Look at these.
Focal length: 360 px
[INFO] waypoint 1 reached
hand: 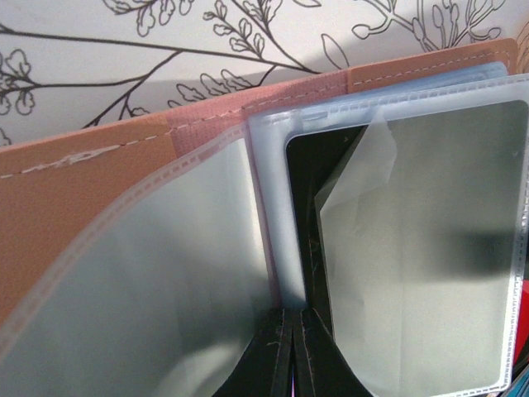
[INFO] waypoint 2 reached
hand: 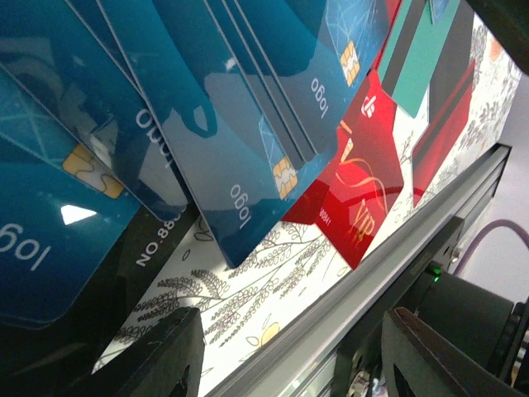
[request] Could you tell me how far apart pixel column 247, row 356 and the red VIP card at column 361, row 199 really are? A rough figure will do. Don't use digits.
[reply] seventy-seven millimetres
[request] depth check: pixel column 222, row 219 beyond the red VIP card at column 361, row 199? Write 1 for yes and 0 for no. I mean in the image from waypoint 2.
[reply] 0
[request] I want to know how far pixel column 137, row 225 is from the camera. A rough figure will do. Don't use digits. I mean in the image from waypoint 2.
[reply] seventy-five millimetres
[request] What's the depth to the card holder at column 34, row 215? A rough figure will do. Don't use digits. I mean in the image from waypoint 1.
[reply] sixty-six millimetres
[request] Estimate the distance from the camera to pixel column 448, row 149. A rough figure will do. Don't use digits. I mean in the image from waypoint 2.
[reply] two hundred thirty-four millimetres
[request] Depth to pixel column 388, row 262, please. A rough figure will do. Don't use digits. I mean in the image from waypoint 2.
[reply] two hundred twenty-two millimetres
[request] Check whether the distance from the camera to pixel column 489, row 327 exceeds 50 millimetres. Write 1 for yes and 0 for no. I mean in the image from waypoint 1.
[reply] 1
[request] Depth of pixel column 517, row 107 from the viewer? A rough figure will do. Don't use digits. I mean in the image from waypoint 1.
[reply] seventy-three millimetres
